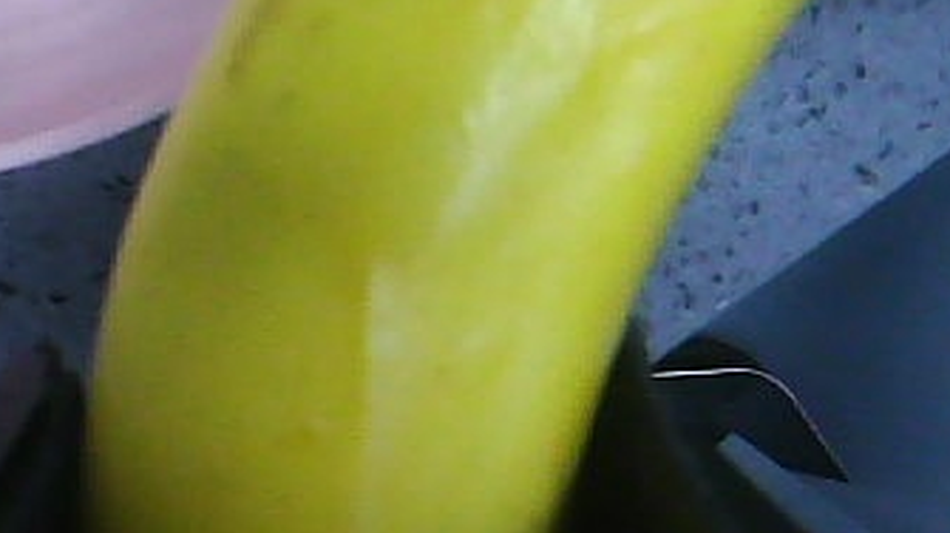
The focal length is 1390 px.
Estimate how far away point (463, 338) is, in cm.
9.3
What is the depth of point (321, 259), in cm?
9.2
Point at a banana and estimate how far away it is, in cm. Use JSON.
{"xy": [509, 7], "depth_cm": 8.7}
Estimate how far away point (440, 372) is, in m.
0.093
